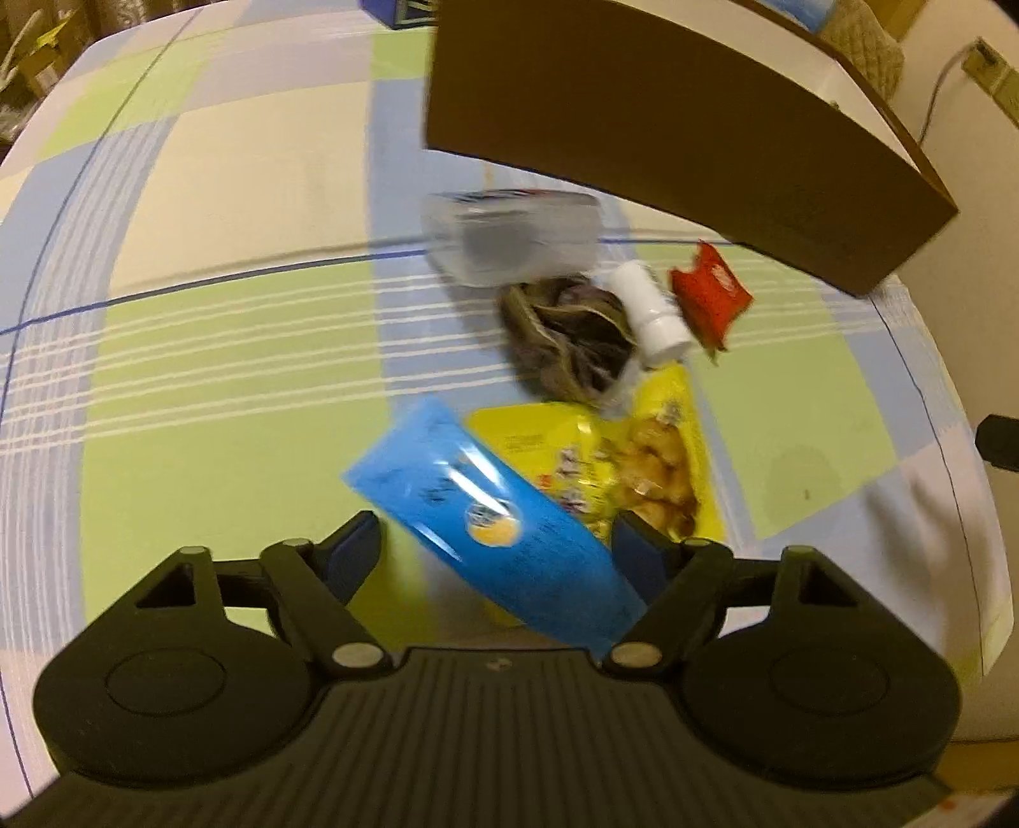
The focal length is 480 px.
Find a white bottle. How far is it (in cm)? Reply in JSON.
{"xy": [650, 313], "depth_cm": 20.3}
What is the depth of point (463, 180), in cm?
24.8
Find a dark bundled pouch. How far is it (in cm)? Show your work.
Position in the image: (567, 332)
Edges: (554, 277), (588, 403)
Apparent size = √((588 - 554)² + (403 - 277)²) = 131 px
Physical size ≈ 4.9 cm
Depth = focal length × physical size / apparent size = 480 × 4.9 / 131 = 18.0 cm
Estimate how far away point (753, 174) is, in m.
0.222
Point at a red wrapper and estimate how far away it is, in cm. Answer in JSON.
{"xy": [711, 297], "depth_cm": 21.6}
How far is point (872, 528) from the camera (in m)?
0.203
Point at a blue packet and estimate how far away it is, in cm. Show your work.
Position in the image: (491, 516)
Edges: (464, 578), (539, 491)
Apparent size = √((539 - 464)² + (578 - 491)²) = 115 px
Physical size ≈ 3.8 cm
Depth = focal length × physical size / apparent size = 480 × 3.8 / 115 = 15.9 cm
